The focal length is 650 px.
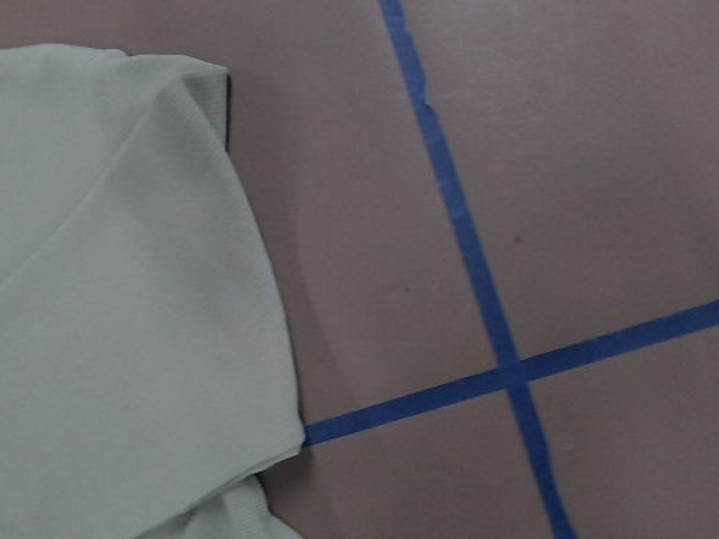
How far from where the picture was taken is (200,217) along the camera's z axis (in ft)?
1.06

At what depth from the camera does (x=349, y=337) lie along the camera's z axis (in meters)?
0.31

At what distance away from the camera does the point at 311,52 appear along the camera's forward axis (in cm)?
33.2

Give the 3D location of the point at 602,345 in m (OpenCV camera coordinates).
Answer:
(0.106, 0.033, 0.286)

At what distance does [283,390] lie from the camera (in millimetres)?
298

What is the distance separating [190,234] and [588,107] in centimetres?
19.7

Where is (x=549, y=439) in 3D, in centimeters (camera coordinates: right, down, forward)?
(8.4, 7.5, 28.8)

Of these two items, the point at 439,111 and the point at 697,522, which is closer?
the point at 697,522

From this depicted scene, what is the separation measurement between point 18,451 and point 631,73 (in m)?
0.36

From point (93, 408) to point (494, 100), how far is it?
0.837ft

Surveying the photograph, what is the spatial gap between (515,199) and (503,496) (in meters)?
0.13

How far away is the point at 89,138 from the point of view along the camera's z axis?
1.167 feet

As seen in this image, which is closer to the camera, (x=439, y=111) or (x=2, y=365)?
(x=439, y=111)

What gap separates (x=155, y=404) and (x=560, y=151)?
0.759ft

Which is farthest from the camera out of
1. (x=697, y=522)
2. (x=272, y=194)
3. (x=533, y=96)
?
(x=272, y=194)

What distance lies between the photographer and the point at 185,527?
0.32m

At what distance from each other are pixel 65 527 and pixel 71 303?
119mm

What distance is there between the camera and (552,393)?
289mm

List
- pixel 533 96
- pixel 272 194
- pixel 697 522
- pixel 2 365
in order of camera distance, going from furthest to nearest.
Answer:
pixel 2 365 > pixel 272 194 > pixel 533 96 > pixel 697 522

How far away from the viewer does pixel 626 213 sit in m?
0.29

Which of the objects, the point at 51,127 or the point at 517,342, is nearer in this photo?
the point at 517,342

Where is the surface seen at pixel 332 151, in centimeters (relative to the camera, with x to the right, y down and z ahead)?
(-1.3, -5.8, 32.4)

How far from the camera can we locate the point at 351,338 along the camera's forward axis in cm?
31.3
